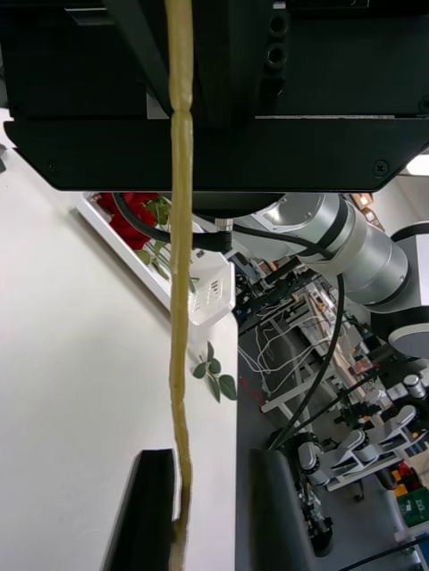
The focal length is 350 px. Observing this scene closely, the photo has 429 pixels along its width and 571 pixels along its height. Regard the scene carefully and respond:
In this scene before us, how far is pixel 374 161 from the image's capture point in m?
0.095

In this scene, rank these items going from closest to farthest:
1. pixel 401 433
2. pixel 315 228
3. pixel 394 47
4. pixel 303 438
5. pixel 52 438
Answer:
pixel 394 47
pixel 315 228
pixel 52 438
pixel 401 433
pixel 303 438

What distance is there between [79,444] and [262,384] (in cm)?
297.8

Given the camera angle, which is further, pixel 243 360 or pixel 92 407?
pixel 243 360

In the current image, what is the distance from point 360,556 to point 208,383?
313.6 cm

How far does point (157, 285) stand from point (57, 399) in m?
0.314

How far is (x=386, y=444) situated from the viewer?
7.021ft

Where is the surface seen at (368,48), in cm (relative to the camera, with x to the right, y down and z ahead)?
(4.0, -6.2, 9.0)

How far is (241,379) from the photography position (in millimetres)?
2902

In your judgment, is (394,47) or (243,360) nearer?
(394,47)

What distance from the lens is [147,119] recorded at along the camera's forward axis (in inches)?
3.76

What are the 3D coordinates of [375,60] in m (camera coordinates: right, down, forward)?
(0.042, -0.059, 0.090)

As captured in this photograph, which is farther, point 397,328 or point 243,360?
point 243,360

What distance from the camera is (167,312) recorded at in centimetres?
71.1

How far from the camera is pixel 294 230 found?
0.967ft

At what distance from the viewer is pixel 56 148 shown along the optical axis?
10.0cm

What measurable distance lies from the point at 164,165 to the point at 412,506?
5.439 metres

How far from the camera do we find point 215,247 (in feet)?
0.675

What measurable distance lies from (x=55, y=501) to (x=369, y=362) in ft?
10.402

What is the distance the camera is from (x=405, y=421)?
2.043 meters

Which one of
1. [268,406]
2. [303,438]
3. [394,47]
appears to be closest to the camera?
[394,47]

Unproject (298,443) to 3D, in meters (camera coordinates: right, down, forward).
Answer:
(0.589, 1.094, 2.406)

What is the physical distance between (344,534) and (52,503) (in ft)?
10.759
